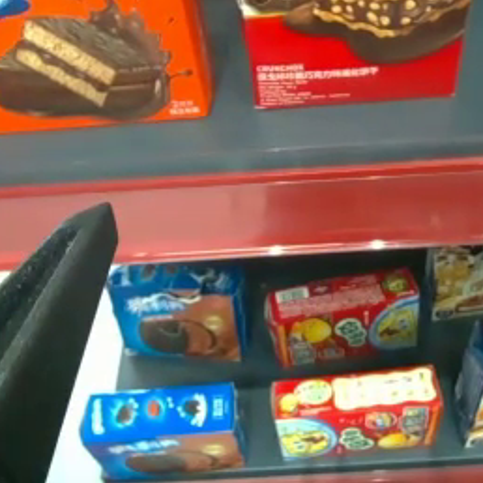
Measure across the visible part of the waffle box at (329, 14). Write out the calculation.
Real span ~ 9.0 cm
Edges: (244, 14), (467, 14)
Span in the image = 467 - 244 = 223 px
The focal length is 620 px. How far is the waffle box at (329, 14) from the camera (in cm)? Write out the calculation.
Distance from the camera = focal length * real span / span in the image = 620 * 9.0 / 223 = 25.0 cm
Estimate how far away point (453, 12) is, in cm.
24.5
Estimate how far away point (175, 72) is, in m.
0.254
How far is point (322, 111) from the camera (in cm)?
27.6
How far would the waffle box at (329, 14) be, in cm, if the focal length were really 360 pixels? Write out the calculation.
Distance from the camera = focal length * real span / span in the image = 360 * 9.0 / 223 = 14.5 cm
